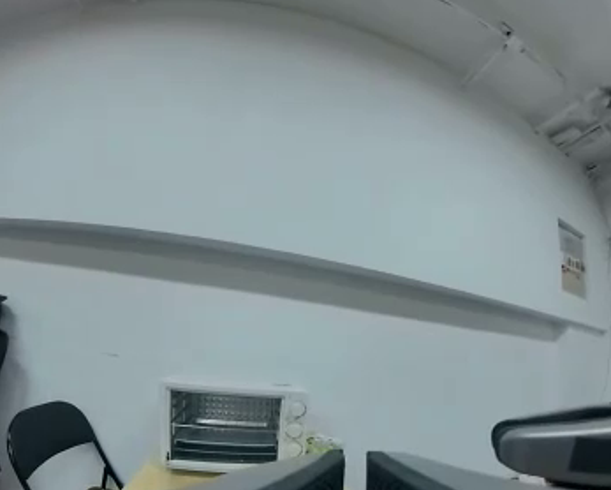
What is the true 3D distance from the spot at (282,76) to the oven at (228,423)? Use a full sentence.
The actual distance between the spot at (282,76) and the oven at (228,423) is close to 165cm.
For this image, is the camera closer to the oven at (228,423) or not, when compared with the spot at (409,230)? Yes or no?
yes
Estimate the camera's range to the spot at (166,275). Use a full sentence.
Judging by eye, the spot at (166,275) is 115cm from the camera.
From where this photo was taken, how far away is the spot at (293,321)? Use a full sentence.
The distance between the lens and the spot at (293,321) is 117cm.
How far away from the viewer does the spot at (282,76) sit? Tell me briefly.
Measured from the camera, the spot at (282,76) is 142cm away.
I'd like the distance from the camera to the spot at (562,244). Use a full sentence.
The estimated depth of the spot at (562,244) from the camera is 151cm.
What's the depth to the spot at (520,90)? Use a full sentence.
Judging by eye, the spot at (520,90) is 164cm from the camera.
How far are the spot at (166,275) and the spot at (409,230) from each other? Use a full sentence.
The actual distance between the spot at (166,275) and the spot at (409,230) is close to 112cm.
